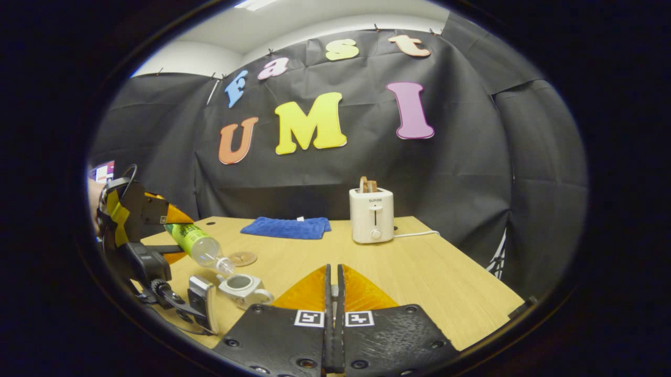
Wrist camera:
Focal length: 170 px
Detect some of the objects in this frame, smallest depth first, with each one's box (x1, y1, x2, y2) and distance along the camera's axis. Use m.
1. white cup: [217, 273, 274, 310], 0.166 m
2. round wooden coaster: [228, 252, 257, 267], 0.356 m
3. white toaster: [349, 188, 394, 243], 0.446 m
4. purple letter: [386, 82, 435, 139], 0.549 m
5. blue towel: [241, 217, 331, 239], 0.611 m
6. yellow letter: [275, 92, 347, 155], 0.686 m
7. orange letter: [219, 117, 258, 164], 0.831 m
8. blue letter: [225, 70, 248, 108], 0.835 m

